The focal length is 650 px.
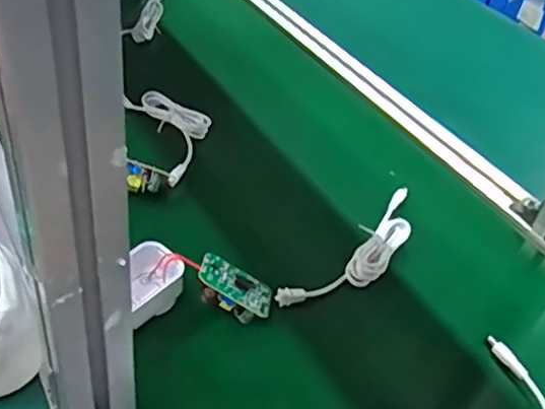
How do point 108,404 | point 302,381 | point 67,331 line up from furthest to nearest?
point 302,381, point 108,404, point 67,331

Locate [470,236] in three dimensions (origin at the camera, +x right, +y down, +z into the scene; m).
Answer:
(0.186, 0.031, 0.629)

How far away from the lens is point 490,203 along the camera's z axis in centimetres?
65.7

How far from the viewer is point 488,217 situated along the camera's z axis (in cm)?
64.7

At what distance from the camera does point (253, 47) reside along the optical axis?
83.1 cm

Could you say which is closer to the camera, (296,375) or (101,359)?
(101,359)

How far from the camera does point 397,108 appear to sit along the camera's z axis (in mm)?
754

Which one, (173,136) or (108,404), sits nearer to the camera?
(108,404)

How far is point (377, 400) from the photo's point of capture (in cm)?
45.6

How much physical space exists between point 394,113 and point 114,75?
550 millimetres

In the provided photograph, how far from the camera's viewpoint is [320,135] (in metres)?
0.823

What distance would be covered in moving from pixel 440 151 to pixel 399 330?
26.9 centimetres

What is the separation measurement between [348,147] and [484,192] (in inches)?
7.89

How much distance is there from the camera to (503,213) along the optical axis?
65.3 centimetres

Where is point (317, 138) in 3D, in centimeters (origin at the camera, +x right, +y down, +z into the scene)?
(5.6, -8.3, 82.5)

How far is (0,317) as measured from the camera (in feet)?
1.198

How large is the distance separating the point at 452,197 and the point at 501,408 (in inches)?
10.00

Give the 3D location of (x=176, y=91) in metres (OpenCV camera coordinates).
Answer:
(-0.119, -0.139, 0.792)

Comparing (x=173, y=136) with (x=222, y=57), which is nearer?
(x=173, y=136)

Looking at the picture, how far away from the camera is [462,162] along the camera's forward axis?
2.251 feet

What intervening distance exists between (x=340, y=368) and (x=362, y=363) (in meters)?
0.017

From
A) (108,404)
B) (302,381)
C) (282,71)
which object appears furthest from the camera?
(282,71)

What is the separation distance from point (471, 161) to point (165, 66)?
385mm
